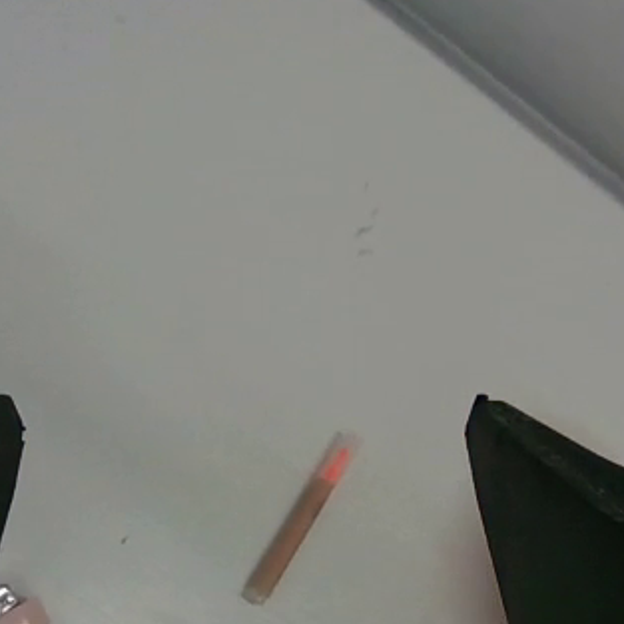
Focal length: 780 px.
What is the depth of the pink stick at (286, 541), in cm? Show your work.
Real size ≈ 11.8 cm
Endpoints: (251, 601), (350, 434)
Size in the image = √((350 - 251)² + (601 - 434)²) = 194 px
Depth = focal length × real size / size in the image = 780 × 11.8 / 194 = 47.4 cm
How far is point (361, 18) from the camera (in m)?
0.645
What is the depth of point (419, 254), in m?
0.570
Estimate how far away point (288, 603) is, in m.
0.424
